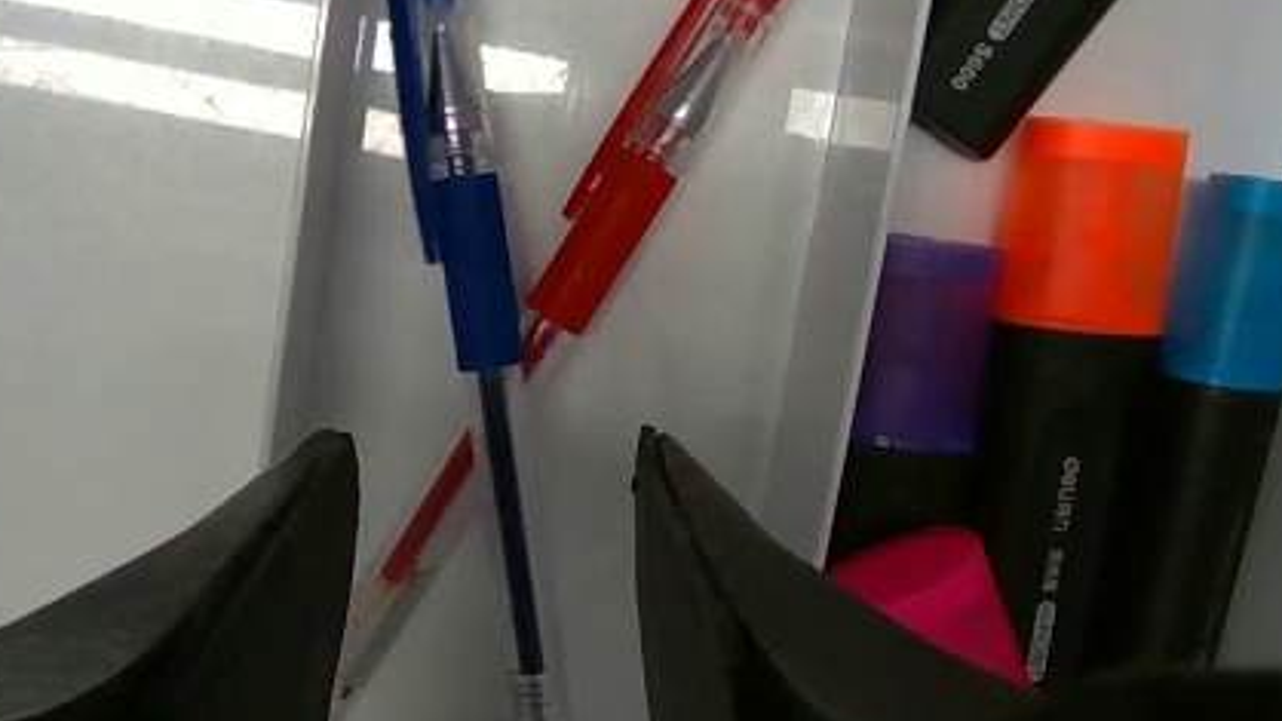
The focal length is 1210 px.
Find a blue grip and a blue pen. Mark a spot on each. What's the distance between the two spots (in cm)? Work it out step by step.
Blue grip: pixel (470, 231), depth ≈ 18.5 cm
Blue pen: pixel (437, 62), depth ≈ 18.4 cm
Difference in the image plane ≈ 2.6 cm
Depth difference = 18.5 - 18.4 = 0.1 cm
Total distance = √(difference in the image plane² + depth difference²) = √(2.6² + 0.1²) = 2.6 cm
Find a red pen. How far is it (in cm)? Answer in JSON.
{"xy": [636, 170], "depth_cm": 18.7}
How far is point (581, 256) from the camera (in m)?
0.19
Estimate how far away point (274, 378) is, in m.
0.19
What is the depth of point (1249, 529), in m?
0.19
